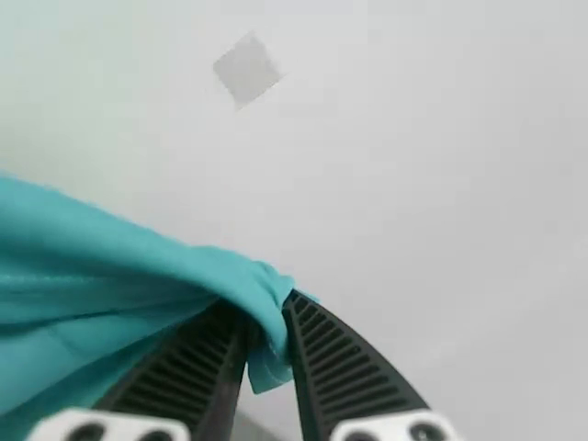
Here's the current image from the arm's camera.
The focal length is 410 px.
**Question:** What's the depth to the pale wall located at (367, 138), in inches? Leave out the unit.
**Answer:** 19.4

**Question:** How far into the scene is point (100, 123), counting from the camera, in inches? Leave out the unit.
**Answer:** 18.7

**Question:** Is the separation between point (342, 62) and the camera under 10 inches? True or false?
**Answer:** false

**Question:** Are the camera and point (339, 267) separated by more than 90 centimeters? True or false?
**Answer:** false

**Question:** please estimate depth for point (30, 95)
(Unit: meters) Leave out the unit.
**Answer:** 0.454

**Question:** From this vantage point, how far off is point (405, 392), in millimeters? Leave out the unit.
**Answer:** 85

